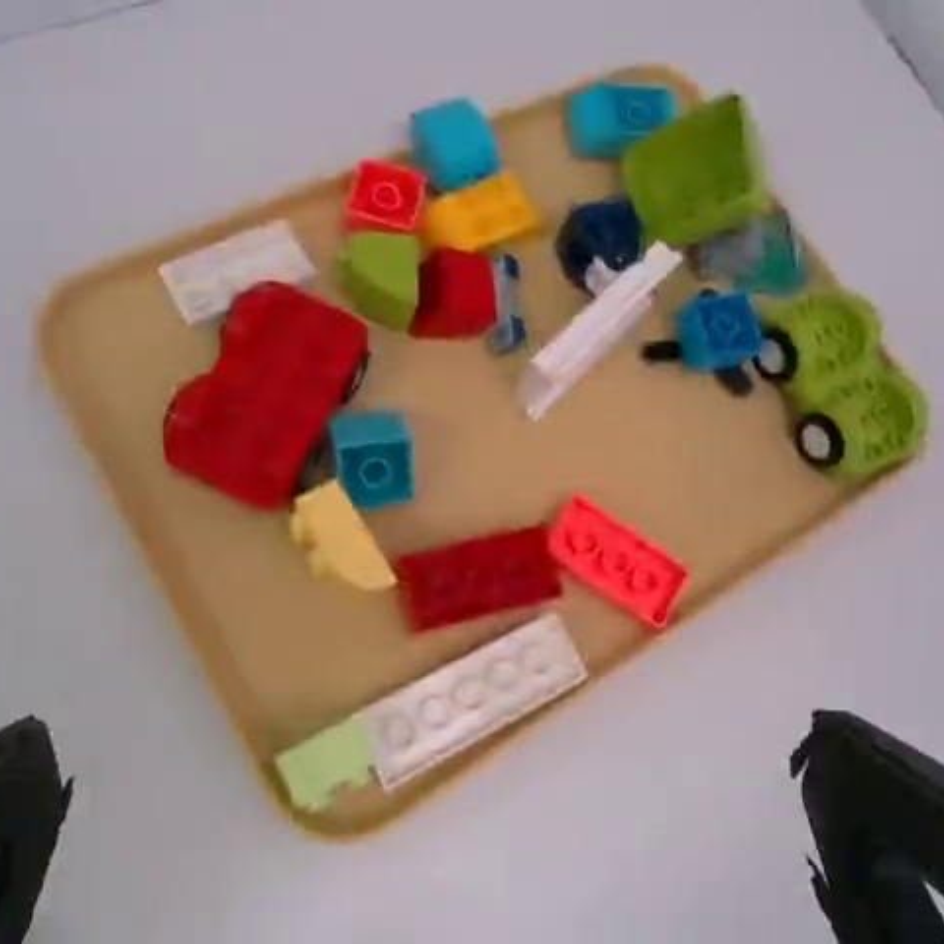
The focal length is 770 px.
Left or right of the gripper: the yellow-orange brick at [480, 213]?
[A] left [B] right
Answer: B
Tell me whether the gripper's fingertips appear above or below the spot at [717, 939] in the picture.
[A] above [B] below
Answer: A
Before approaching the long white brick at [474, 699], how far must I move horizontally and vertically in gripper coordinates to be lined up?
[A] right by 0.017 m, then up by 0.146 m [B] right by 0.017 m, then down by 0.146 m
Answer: B
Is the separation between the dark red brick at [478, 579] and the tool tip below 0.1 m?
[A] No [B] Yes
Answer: A
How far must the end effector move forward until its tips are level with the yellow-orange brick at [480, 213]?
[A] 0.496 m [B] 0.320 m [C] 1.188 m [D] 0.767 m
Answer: B
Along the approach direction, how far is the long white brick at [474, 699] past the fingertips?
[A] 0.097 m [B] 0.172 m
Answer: B
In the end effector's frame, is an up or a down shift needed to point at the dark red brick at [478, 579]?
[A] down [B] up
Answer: A
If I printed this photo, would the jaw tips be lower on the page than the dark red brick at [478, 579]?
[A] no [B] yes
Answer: B
